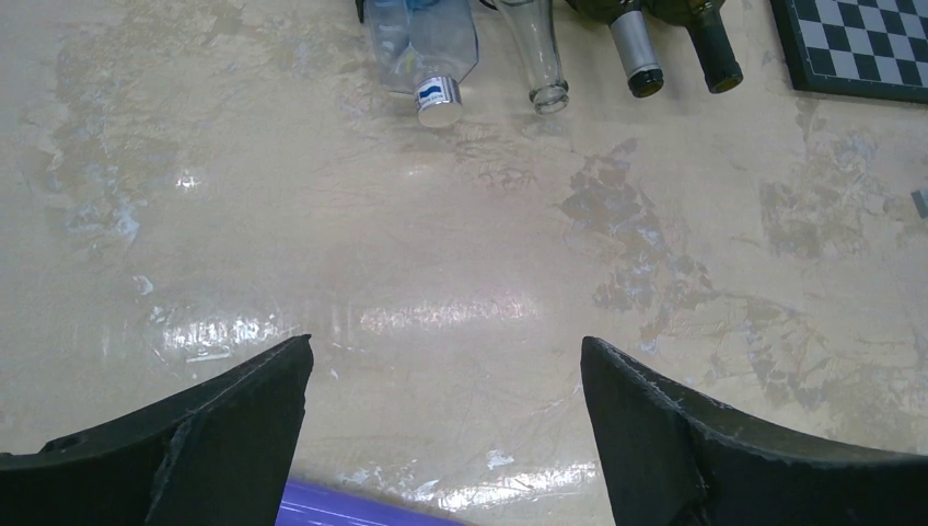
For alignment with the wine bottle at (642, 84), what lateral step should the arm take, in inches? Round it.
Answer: right: 6
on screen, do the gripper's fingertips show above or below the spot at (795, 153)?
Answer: below
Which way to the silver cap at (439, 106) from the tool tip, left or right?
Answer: left
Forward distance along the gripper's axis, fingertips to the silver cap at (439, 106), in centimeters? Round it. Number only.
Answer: 23
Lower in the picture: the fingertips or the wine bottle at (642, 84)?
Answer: the fingertips
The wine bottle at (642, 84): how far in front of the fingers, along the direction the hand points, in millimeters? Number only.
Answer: 303
